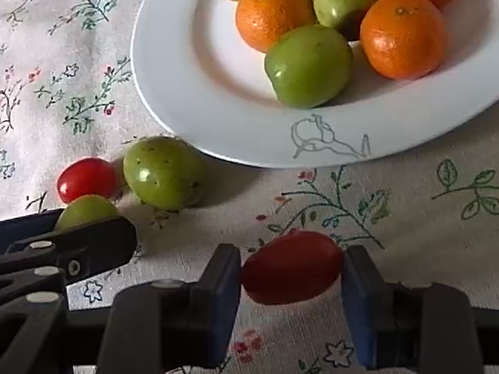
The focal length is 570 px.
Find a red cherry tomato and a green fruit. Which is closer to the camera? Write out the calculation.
Red cherry tomato: at (297, 265), depth ≈ 13.4 cm
Green fruit: at (310, 64), depth ≈ 20.0 cm
Compare the depths: 13.4 < 20.0
Closer to the camera: red cherry tomato
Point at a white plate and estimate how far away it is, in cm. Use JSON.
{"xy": [203, 85], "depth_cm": 23.9}
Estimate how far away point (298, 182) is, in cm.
20.2
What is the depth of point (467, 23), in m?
0.21
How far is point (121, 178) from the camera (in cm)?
23.9
